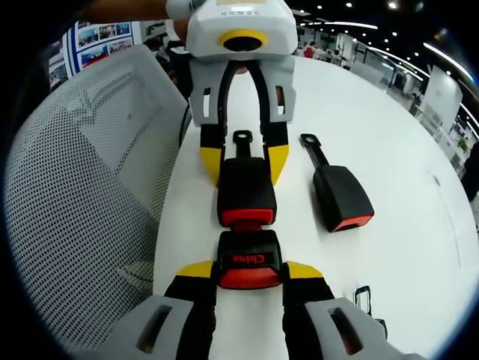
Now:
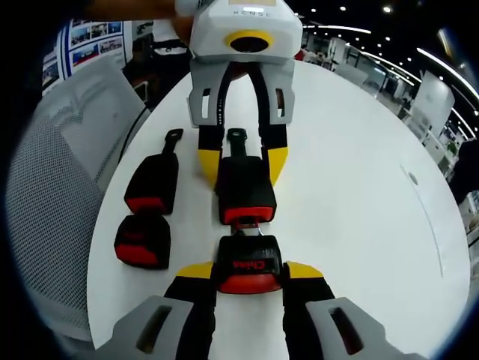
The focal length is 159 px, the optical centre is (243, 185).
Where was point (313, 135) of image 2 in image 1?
[363, 141]
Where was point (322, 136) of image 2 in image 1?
[370, 142]
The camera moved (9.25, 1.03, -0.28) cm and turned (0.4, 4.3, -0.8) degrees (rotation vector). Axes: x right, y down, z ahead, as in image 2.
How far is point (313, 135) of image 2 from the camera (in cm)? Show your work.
In image 1: (363, 141)
Lens distortion: too large to triangulate
Depth ≈ 26.3 cm
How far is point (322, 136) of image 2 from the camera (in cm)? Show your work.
In image 1: (370, 142)
Lens distortion: too large to triangulate
Depth ≈ 26.5 cm
